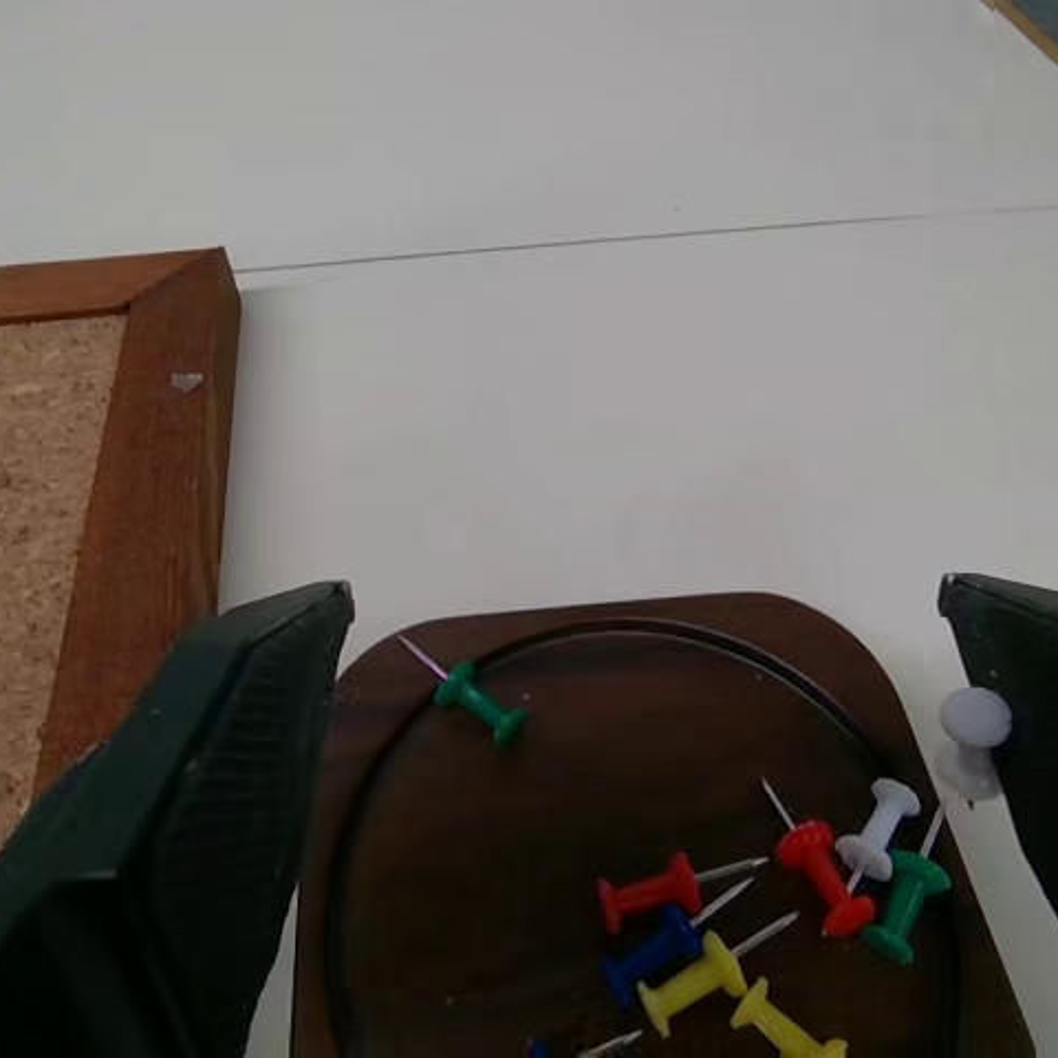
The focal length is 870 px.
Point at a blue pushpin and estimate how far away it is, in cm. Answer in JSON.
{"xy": [675, 942], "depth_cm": 13.2}
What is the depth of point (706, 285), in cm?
23.2
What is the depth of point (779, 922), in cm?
13.6
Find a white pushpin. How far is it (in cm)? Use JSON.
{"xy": [975, 715], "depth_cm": 9.1}
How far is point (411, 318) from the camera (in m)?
0.215
